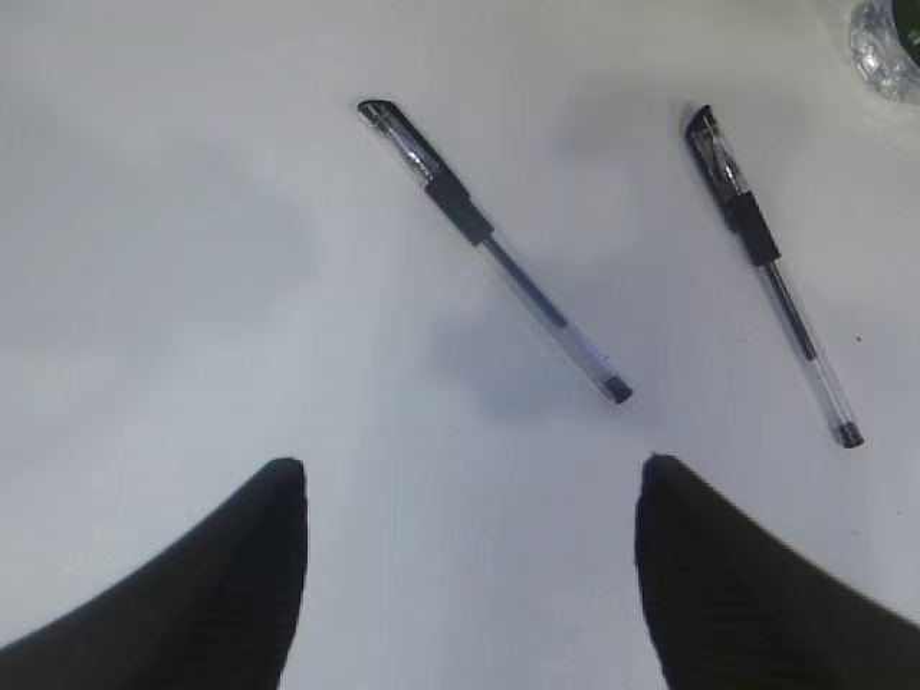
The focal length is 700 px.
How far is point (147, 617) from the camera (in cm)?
7.4
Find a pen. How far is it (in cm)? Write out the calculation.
Position in the image: (384, 118)
Edge pixels: (369, 99), (623, 400)
Apparent size = √((623 - 369)² + (400 - 99)²) = 394 px
Actual size ≈ 15.3 cm
Distance from the camera = focal length · actual size / apparent size = 700 · 15.3 / 394 = 27.2 cm
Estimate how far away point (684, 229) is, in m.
0.292
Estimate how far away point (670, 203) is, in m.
0.291
